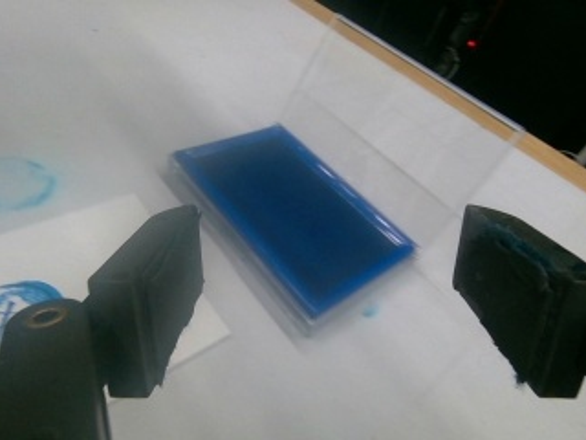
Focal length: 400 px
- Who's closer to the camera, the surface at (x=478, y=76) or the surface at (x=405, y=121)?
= surface at (x=405, y=121)
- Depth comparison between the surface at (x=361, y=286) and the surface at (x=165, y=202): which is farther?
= surface at (x=165, y=202)
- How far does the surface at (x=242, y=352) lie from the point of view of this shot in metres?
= 0.179
